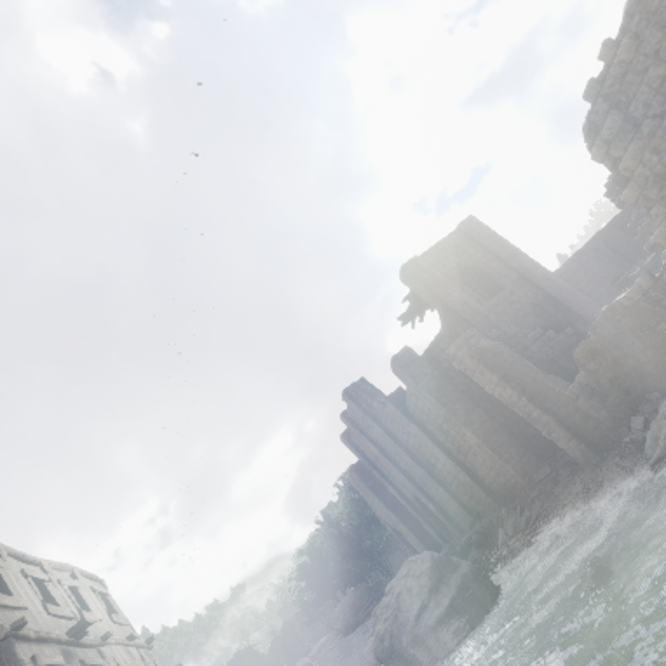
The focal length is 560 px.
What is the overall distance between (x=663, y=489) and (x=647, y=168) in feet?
26.3

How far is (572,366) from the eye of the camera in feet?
81.1

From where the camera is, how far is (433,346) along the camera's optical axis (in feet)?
101

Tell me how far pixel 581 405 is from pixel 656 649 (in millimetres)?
13569

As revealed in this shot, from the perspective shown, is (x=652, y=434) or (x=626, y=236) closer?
(x=652, y=434)

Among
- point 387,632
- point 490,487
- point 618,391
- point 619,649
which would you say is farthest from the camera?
point 490,487

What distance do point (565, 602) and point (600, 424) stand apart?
836 cm

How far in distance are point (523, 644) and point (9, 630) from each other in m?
12.6

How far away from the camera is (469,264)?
3361 centimetres

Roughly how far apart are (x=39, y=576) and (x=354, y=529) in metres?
57.8

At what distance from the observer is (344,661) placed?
6275 cm

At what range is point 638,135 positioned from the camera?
14234mm

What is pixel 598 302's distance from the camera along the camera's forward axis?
32119 millimetres

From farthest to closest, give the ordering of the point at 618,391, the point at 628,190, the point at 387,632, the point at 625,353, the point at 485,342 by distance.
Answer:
1. the point at 387,632
2. the point at 485,342
3. the point at 618,391
4. the point at 625,353
5. the point at 628,190

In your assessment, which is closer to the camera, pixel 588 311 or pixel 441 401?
pixel 441 401

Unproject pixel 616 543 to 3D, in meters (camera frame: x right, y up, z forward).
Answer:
(7.29, -5.50, 14.87)

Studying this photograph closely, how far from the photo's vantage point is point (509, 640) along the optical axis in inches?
644

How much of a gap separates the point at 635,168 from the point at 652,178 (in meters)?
0.50

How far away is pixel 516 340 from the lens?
999 inches

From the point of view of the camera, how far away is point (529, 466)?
2705 cm

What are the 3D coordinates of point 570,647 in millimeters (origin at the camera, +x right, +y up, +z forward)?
(4984, -6688, 11970)

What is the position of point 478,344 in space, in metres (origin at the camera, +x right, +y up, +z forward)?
(6.27, -0.57, 24.92)

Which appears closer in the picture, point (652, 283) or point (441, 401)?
point (652, 283)
